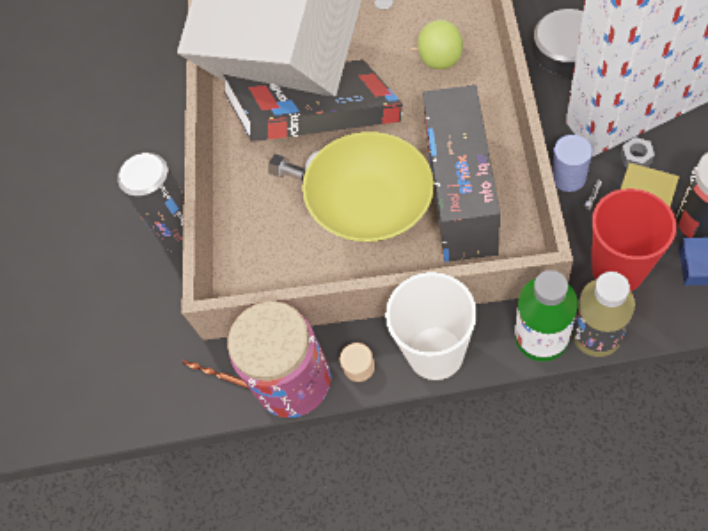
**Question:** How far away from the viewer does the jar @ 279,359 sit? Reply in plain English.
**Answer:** I'd say 0.767 m.

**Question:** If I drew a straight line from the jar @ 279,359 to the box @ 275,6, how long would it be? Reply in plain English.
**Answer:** About 0.385 m.

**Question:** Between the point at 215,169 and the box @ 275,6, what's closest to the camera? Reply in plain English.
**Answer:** That's the box @ 275,6.

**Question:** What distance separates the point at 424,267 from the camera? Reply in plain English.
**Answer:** Maybe 0.926 m.

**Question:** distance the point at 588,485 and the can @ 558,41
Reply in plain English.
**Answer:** Approximately 0.963 m.

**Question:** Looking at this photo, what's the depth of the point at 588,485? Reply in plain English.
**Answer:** Approximately 1.626 m.

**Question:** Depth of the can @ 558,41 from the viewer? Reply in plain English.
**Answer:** 1.004 m from the camera.

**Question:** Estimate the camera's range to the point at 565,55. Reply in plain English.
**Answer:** 0.993 m.

